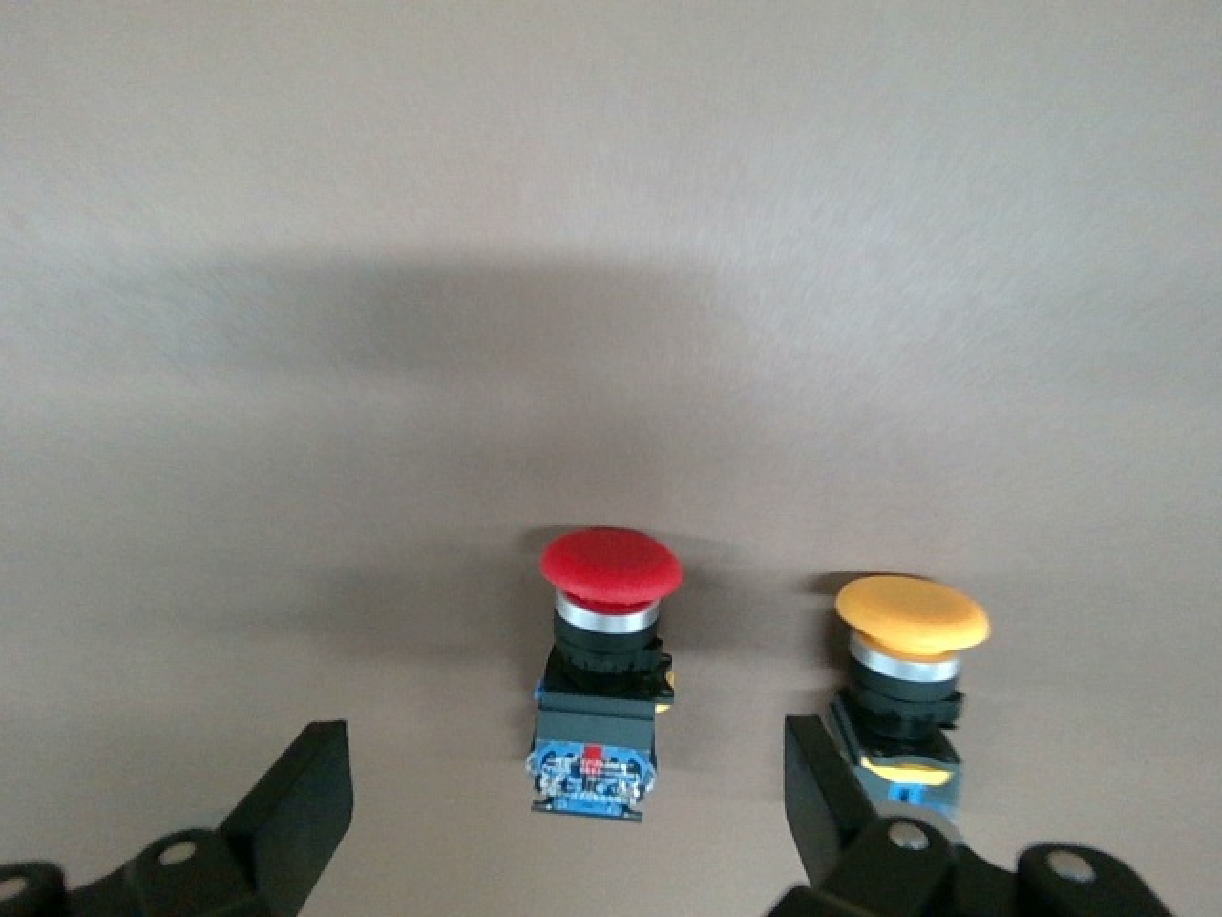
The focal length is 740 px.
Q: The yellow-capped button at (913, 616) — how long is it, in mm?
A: 38 mm
